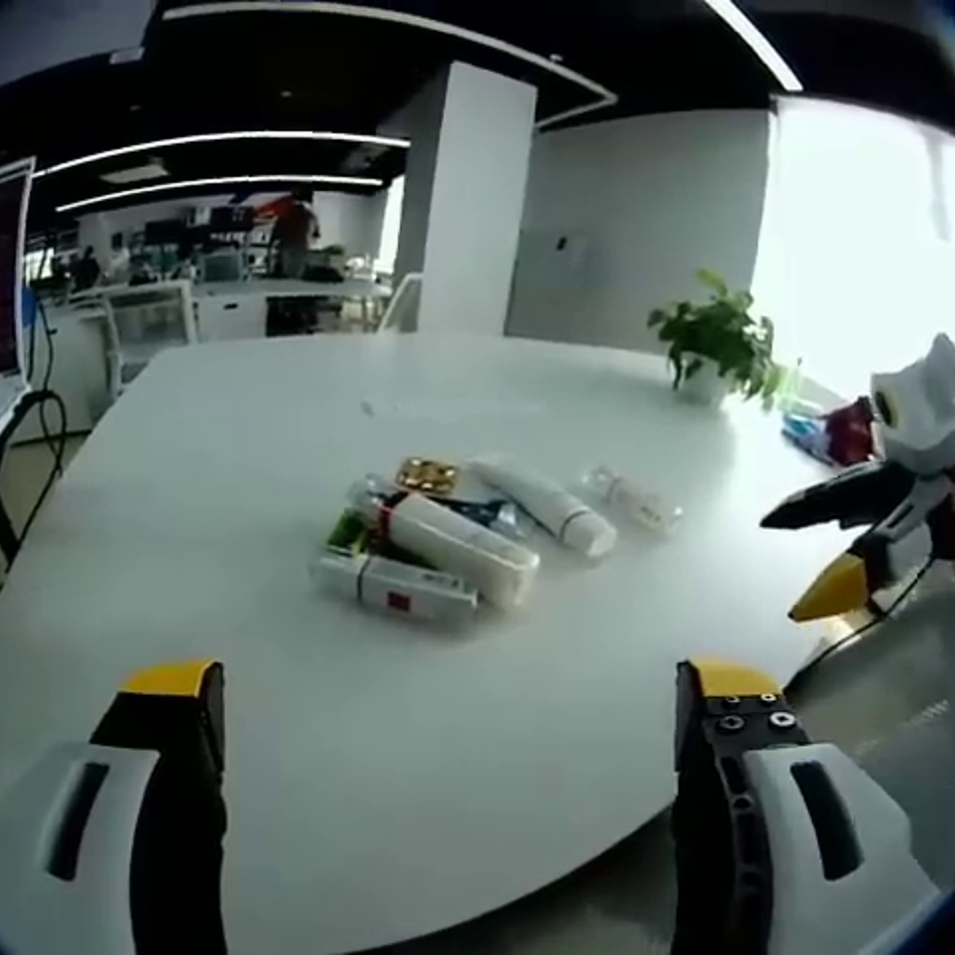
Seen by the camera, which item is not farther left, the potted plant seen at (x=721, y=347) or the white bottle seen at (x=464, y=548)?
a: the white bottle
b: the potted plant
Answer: b: the potted plant
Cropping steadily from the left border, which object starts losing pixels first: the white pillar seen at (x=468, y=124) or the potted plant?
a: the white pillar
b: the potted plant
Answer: a: the white pillar
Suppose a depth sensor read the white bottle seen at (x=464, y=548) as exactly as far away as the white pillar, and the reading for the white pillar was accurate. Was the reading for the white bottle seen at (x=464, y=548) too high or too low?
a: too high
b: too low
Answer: a: too high
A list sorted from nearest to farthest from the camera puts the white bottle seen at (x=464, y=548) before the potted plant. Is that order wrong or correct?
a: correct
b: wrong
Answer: a: correct
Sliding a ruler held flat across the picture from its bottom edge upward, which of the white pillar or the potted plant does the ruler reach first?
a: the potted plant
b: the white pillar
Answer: a: the potted plant
